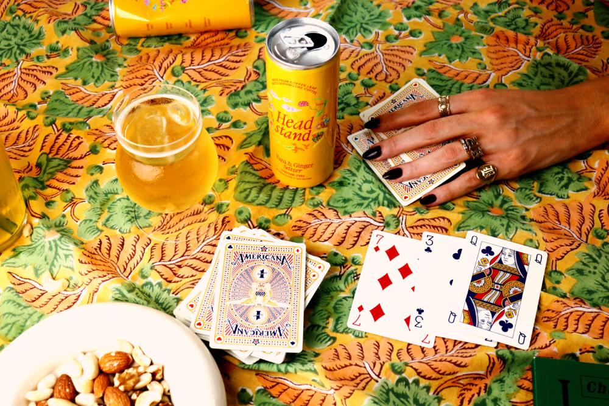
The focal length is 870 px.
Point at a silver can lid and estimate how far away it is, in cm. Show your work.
Location: (302, 43)
Edge pixels: (266, 44), (340, 42)
Span in pixels = √((340 - 266)² + (44 - 42)²) = 74 px
True span ≈ 5.4 cm
Distance from the camera = focal length × true span / span in pixels = 870 × 5.4 / 74 = 63.5 cm
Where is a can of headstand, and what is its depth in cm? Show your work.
Location: (302, 99)
Edge pixels: (301, 187), (302, 19)
Span in pixels = √((302 - 301)² + (187 - 19)²) = 168 px
True span ≈ 12.5 cm
Distance from the camera = focal length × true span / span in pixels = 870 × 12.5 / 168 = 64.7 cm
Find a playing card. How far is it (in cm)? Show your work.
Location: (500, 291)
Edge pixels: (498, 341), (504, 241)
Span in pixels = √((504 - 498)² + (341 - 241)²) = 100 px
True span ≈ 7.7 cm
Distance from the camera = focal length × true span / span in pixels = 870 × 7.7 / 100 = 67.0 cm
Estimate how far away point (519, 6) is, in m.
0.859
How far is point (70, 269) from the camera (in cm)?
68.5
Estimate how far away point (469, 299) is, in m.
0.660
